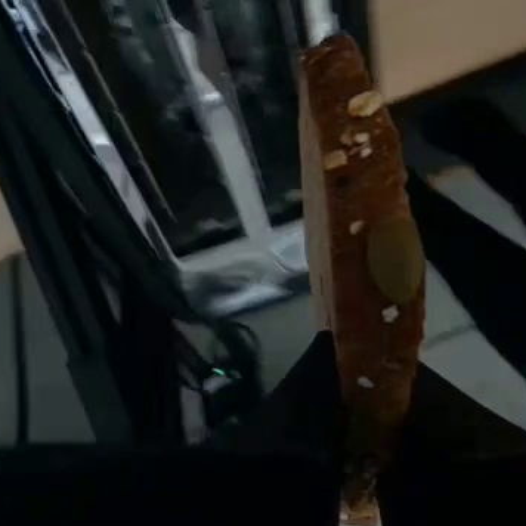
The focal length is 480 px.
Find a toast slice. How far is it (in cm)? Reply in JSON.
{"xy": [362, 241], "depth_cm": 6.8}
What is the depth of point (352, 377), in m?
0.069
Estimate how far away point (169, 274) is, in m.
0.253
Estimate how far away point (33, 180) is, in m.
0.224
